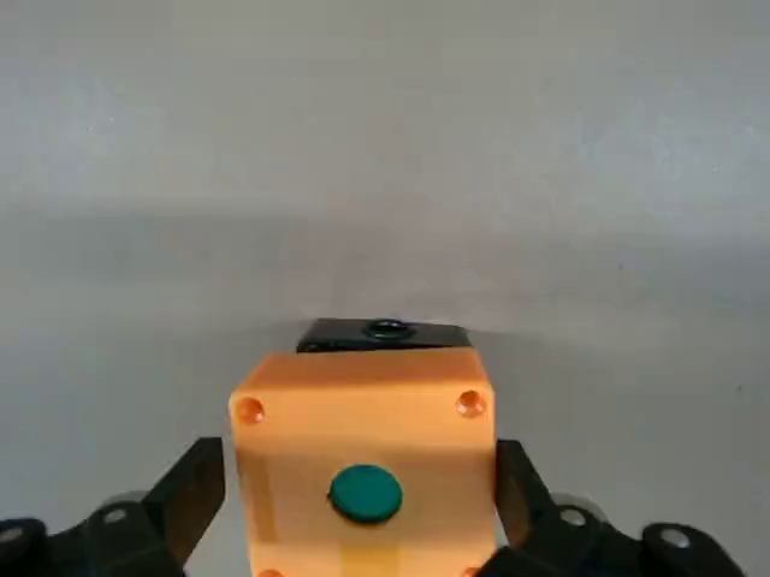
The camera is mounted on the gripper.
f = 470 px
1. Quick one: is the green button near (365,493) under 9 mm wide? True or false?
false
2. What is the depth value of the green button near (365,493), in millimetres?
about 134 mm
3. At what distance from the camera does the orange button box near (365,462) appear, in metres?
about 0.13 m
